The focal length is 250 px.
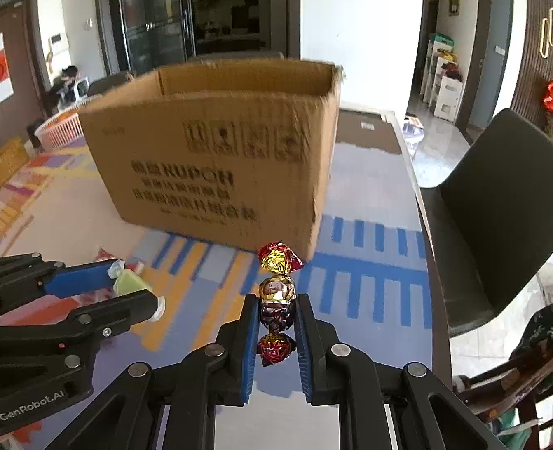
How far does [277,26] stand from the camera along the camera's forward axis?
46.16 inches

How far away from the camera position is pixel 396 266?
230 mm

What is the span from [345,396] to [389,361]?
0.137 metres

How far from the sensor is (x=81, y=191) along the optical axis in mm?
339

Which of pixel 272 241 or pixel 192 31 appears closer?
pixel 272 241

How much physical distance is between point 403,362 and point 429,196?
0.657m

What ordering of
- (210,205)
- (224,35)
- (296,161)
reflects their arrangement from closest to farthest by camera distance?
(296,161), (210,205), (224,35)

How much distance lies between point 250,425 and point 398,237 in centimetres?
23.1

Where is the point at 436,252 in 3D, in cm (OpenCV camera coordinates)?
(39.5, 6.4, 53.7)

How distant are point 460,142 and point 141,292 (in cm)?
317.7

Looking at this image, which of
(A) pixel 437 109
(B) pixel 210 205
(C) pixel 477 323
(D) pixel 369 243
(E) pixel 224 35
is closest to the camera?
(B) pixel 210 205

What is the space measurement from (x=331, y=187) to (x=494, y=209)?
46.4 cm

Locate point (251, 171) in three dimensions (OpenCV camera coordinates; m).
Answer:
(-0.017, -0.037, 0.171)

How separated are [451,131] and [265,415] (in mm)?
3423

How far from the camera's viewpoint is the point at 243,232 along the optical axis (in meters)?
0.225

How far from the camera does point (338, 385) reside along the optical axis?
65mm

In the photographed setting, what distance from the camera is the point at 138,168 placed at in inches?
7.88

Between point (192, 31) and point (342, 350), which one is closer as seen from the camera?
point (342, 350)

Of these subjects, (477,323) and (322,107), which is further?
(477,323)

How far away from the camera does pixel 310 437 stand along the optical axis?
129mm

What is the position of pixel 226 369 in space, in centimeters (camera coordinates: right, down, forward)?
(-1.6, 4.6, 7.1)

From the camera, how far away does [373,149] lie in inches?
15.58

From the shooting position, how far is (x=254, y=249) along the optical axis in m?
0.241
